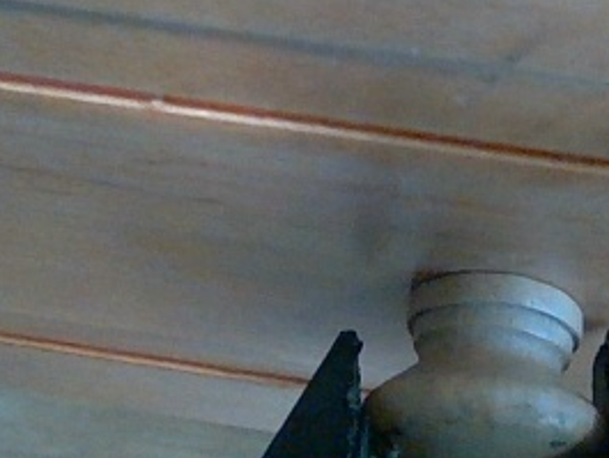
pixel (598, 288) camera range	9.0cm.
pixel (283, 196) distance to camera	8.2cm.
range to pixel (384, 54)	6.4cm.
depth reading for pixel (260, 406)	13.6cm.
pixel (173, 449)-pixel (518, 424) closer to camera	Pixel (518, 424).
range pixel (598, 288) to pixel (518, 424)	1.7cm.
